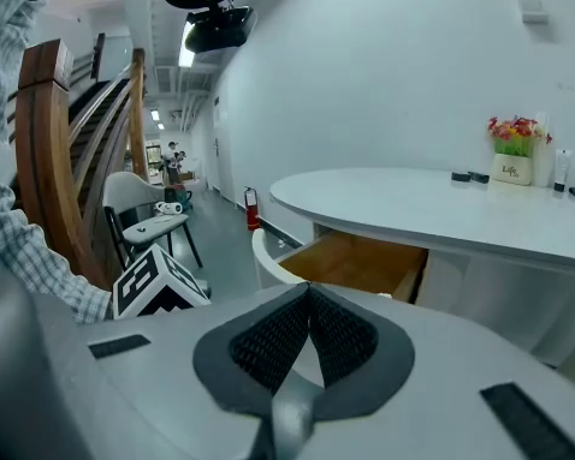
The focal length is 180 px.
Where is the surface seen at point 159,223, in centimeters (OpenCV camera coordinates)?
(-81.6, -1.1, 106.9)

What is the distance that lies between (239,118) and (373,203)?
233.0 centimetres

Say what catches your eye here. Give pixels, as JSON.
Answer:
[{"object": "open drawer", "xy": [354, 258]}, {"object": "chair", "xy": [148, 216]}, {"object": "flower pot", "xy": [514, 153]}]

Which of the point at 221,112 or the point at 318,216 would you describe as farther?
the point at 221,112

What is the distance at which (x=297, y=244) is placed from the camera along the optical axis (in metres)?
1.545

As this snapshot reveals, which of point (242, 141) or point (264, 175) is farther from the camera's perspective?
point (242, 141)

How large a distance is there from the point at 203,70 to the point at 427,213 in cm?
389.3

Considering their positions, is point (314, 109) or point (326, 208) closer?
point (326, 208)

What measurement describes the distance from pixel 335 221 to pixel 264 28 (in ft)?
6.821

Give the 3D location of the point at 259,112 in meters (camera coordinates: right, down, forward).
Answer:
(-0.303, -1.116, 1.524)

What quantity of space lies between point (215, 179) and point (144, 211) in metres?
3.040

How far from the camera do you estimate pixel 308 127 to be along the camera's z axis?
40.14 inches

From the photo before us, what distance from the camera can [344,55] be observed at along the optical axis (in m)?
0.619

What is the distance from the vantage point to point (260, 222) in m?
2.125

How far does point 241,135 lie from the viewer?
2076 mm

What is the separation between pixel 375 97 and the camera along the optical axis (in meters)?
0.591

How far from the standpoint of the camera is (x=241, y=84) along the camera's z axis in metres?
1.760

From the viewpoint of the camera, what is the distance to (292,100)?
106.6cm
